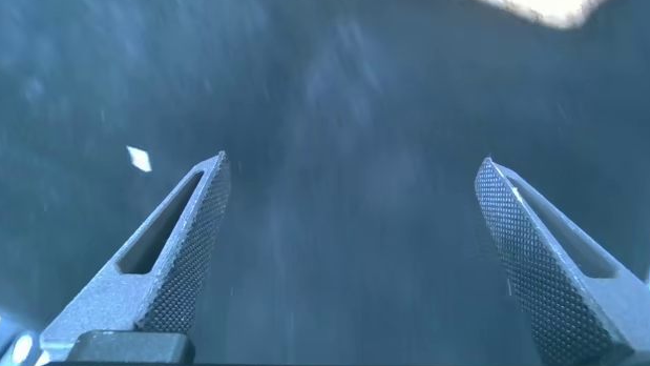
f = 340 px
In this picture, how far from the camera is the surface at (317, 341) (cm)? 31.5 cm
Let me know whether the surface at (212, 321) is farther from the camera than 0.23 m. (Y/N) Y
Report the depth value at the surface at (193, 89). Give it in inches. 13.3 in
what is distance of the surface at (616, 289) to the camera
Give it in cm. 7.7 cm
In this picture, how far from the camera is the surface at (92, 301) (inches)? 3.0 in
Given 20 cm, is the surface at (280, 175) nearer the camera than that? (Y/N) N
